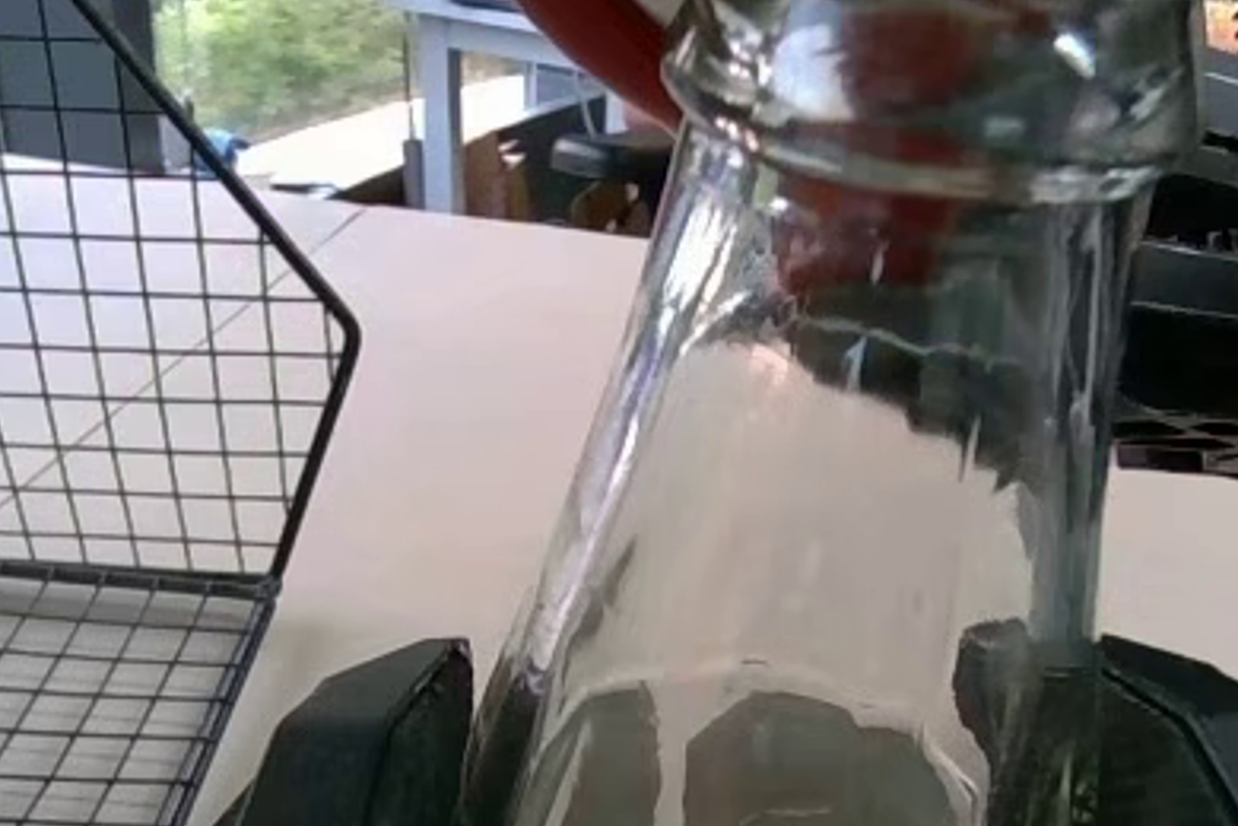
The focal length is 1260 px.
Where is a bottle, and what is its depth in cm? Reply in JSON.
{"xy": [938, 189], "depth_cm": 7.1}
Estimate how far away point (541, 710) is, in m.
0.087
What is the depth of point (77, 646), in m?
0.272
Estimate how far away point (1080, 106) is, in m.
0.069
